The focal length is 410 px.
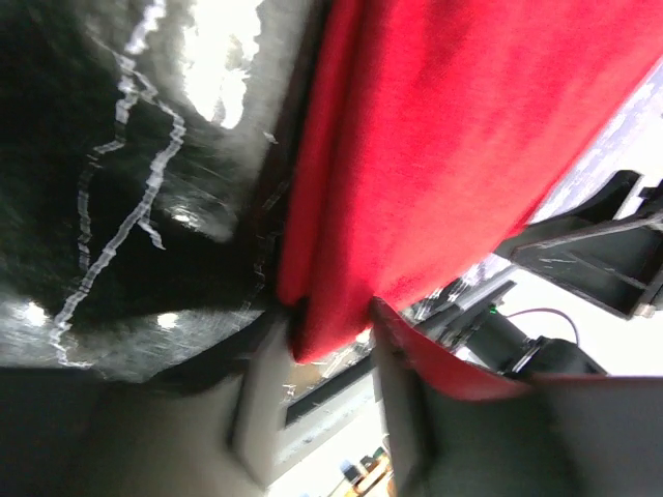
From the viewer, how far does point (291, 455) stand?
33.1cm

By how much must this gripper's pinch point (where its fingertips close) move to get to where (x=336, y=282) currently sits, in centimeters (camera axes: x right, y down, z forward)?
(0.3, -1.0, -2.5)

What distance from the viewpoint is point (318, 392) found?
0.948ft

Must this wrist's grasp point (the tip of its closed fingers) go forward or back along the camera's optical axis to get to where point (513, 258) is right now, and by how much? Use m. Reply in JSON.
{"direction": "forward", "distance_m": 0.128}

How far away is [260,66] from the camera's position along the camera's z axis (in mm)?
79

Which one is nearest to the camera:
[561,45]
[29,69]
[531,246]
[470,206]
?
[29,69]

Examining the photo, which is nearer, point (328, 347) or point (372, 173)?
point (372, 173)

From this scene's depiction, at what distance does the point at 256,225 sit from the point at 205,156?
0.098 feet

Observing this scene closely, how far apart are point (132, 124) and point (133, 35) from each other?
0.048ft

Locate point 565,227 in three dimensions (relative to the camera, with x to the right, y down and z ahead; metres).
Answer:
(0.178, -0.019, 0.308)

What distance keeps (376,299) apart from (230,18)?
9.7cm

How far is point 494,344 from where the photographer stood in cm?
47.5

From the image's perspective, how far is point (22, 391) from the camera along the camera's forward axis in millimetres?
33

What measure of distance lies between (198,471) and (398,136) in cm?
8.7

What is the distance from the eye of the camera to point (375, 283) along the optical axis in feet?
0.473

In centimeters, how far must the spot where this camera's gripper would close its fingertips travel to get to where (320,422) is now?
21.6

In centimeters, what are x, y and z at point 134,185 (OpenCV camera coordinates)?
(-3.8, -1.3, 7.8)

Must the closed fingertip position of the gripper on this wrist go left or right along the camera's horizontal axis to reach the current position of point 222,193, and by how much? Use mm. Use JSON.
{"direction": "left", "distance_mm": 24}

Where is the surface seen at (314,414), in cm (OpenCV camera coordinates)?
(-1.4, 12.0, 29.9)

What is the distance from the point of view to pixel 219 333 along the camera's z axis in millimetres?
135

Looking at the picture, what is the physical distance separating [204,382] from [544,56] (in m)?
0.145

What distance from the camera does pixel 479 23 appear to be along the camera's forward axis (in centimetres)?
10.1

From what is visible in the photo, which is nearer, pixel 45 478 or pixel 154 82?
pixel 45 478

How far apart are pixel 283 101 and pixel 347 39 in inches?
0.74

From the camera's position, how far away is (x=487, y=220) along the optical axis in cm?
20.6

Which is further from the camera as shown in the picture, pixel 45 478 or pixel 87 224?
pixel 87 224

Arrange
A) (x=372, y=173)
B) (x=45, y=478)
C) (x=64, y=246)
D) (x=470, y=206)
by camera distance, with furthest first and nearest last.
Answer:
(x=470, y=206), (x=372, y=173), (x=64, y=246), (x=45, y=478)
